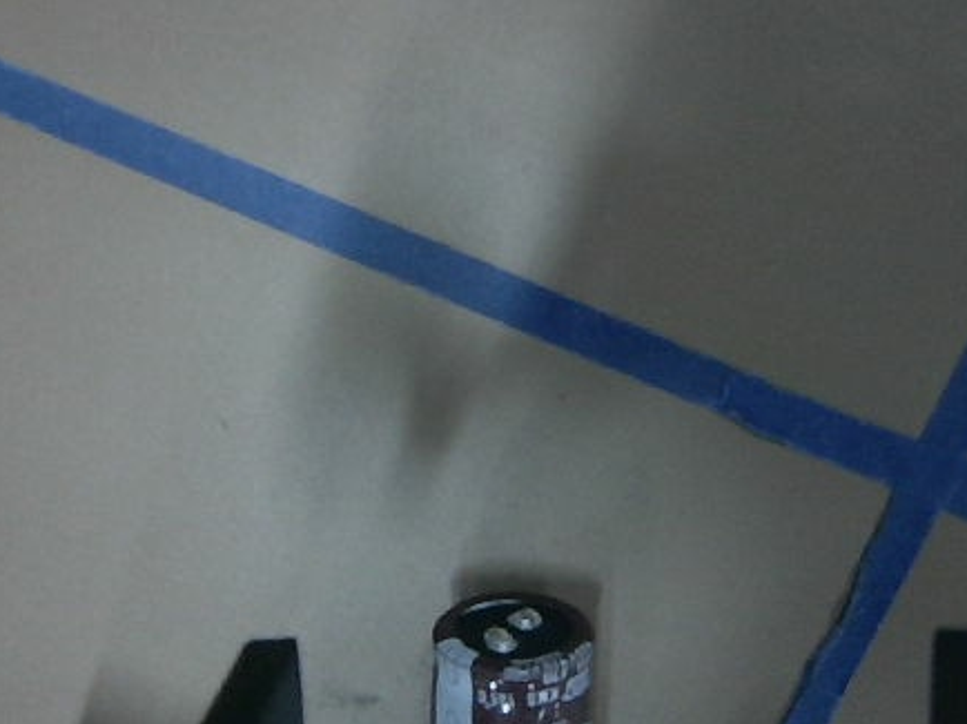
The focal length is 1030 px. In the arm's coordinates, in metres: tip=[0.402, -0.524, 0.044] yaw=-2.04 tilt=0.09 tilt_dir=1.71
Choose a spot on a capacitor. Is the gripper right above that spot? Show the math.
Capacitor: at (515, 711)
Spot straight below the gripper: (607, 544)
Error right in the picture: about -0.016 m
Error up in the picture: about -0.019 m
Picture right, in the arm's axes = (cos(yaw), sin(yaw)) = (cos(-2.04), sin(-2.04)) = (-0.452, -0.892)
Picture up, in the arm's axes = (-sin(yaw), cos(yaw)) = (0.892, -0.452)
Move = error right * picture right + error up * picture up = -0.016 * (-0.452, -0.892) + (-0.019) * (0.892, -0.452) = (-0.010, 0.023) m
New position = tip + move = (0.402, -0.524) + (-0.010, 0.023) = (0.392, -0.501) m
Length of the move = sqrt((-0.010)^2 + 0.023^2) = 0.025 m
Lined up (within 0.02 m)? 0.025 >= 0.02, so no
